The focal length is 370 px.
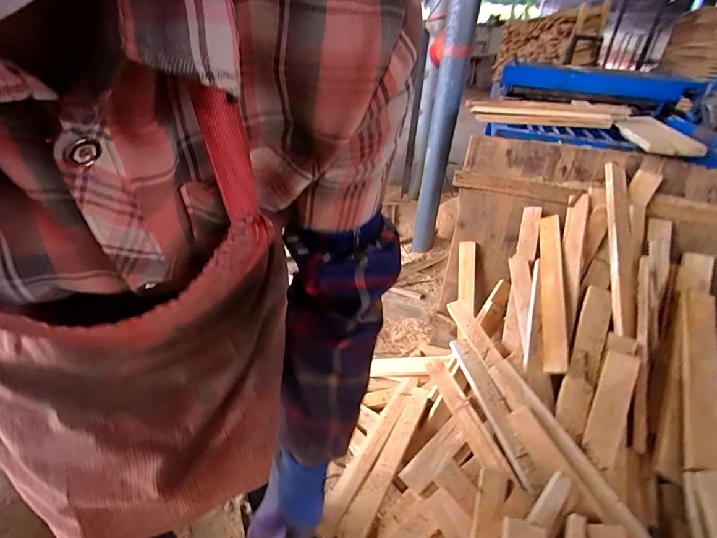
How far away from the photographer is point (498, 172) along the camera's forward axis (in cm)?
124.0

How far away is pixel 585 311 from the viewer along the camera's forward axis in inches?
40.33

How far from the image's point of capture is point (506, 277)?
127.6 centimetres

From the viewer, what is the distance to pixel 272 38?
0.589 feet

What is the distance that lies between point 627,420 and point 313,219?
1.004 metres

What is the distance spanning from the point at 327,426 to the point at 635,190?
4.205ft

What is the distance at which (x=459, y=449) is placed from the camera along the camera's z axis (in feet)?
3.040

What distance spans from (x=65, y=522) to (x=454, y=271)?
47.21 inches

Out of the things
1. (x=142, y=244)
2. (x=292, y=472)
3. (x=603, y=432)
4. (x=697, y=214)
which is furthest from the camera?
(x=697, y=214)

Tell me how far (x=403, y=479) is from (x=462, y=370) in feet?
1.074

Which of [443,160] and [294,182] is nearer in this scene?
[294,182]

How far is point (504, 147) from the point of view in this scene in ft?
4.081

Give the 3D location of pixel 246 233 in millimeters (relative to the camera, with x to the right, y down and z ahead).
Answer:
(-79, -25, 263)

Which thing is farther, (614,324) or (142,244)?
(614,324)

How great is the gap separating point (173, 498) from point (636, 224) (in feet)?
4.469

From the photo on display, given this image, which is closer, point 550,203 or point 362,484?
point 362,484

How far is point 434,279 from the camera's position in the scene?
193.6 centimetres

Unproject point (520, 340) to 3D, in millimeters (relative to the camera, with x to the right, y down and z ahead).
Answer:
(460, 203, 1047)

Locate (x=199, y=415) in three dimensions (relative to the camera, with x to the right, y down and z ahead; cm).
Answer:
(-22.1, 20.4, 51.2)

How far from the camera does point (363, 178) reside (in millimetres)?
264

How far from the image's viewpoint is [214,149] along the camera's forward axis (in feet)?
0.654

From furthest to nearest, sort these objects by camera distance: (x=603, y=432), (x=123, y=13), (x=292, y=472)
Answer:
1. (x=603, y=432)
2. (x=292, y=472)
3. (x=123, y=13)

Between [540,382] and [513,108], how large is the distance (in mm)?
1085
